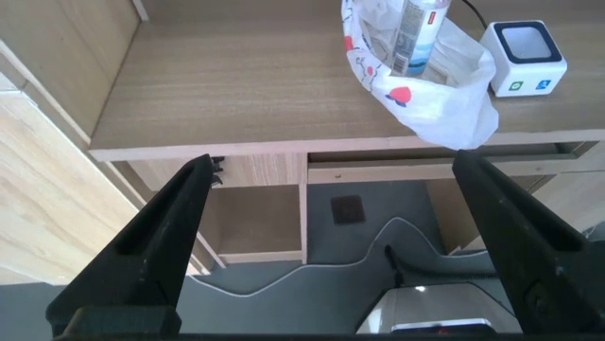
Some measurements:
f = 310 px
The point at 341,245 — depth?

1063 millimeters

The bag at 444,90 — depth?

373 millimeters

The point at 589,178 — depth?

622 millimeters

